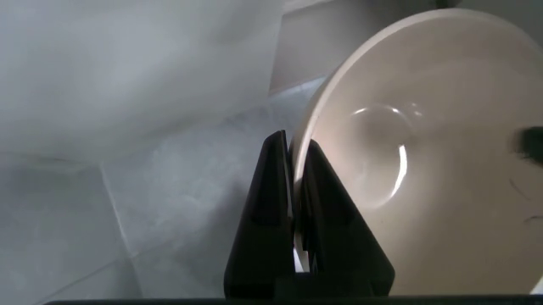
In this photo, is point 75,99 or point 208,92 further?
point 208,92

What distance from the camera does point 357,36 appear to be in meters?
0.67

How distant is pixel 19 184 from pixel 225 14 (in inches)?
16.40

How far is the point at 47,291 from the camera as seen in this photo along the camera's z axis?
0.41 meters

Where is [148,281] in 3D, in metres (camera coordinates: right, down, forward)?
(-0.294, 0.303, 0.665)

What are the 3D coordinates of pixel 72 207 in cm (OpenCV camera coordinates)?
(-38.0, 9.7, 52.6)

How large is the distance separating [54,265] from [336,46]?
2.313ft

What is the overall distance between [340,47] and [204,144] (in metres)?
0.41

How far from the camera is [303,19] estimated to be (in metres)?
0.66

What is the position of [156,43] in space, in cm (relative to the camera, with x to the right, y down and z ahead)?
(-11.8, -11.7, 28.5)

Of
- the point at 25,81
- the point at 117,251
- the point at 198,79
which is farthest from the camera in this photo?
the point at 117,251

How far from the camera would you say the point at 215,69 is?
388 mm

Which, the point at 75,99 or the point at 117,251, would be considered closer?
the point at 75,99

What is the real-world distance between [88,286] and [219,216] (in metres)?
0.30

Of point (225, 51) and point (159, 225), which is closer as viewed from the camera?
point (225, 51)

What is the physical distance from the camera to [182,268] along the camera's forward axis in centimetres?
67.6

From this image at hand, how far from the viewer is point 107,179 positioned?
2.218 feet

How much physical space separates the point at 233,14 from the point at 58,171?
0.46 m

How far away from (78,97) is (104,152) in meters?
0.24

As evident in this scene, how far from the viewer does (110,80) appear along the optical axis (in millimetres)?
313

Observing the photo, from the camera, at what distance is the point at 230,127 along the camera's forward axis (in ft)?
2.40

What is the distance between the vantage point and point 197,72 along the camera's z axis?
37.7cm

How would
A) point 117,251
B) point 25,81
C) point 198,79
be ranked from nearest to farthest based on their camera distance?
point 25,81
point 198,79
point 117,251
